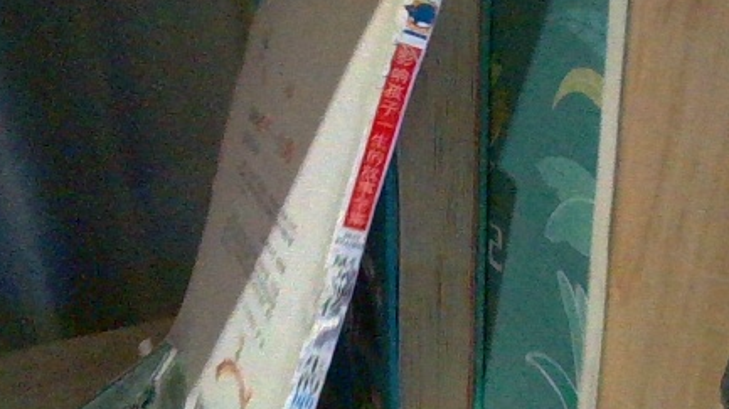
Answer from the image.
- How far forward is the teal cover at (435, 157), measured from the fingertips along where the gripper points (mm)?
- 125 millimeters.
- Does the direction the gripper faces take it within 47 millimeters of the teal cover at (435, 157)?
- Yes.
